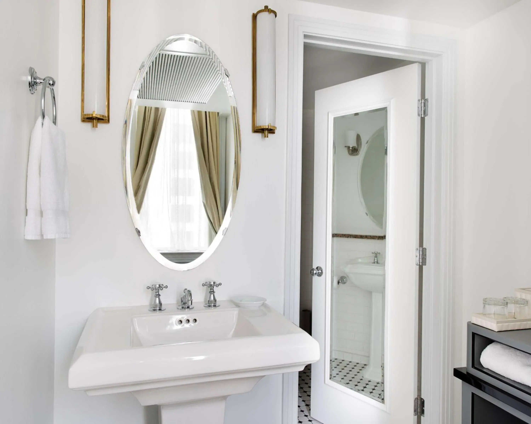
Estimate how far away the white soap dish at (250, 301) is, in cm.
174.3
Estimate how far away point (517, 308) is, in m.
1.35
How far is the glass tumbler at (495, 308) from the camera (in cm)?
132.8
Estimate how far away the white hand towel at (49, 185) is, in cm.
123.6
